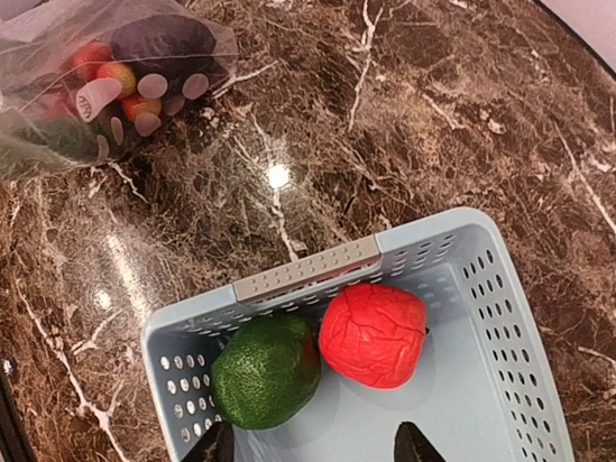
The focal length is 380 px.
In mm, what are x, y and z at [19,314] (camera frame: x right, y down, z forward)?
(-298, 83, 313)

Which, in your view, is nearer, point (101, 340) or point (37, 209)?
point (101, 340)

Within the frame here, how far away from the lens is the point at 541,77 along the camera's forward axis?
30.0 centimetres

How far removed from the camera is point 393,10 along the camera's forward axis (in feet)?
1.129

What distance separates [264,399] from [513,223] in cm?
22.0

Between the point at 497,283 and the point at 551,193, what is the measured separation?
133 mm

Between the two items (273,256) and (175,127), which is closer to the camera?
(273,256)

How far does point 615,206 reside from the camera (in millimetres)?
257

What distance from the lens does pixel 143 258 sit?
307 mm

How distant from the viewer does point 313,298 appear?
0.245m

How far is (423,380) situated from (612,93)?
33.5cm

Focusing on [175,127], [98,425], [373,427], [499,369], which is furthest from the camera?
[175,127]

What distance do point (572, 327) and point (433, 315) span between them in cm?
11.6

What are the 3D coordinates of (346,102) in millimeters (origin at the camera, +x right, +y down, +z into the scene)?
(33, -111, 319)

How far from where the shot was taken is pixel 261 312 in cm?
23.6

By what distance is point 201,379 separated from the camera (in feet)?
0.792

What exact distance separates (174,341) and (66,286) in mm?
170

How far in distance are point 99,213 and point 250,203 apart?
15.3cm

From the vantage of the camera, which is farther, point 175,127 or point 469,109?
point 175,127

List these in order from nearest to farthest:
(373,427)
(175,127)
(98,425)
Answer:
(373,427), (98,425), (175,127)

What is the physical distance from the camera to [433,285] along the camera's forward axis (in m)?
0.263

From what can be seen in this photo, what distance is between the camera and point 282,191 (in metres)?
0.304

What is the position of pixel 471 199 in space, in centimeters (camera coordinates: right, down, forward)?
(12.7, -2.6, 27.9)
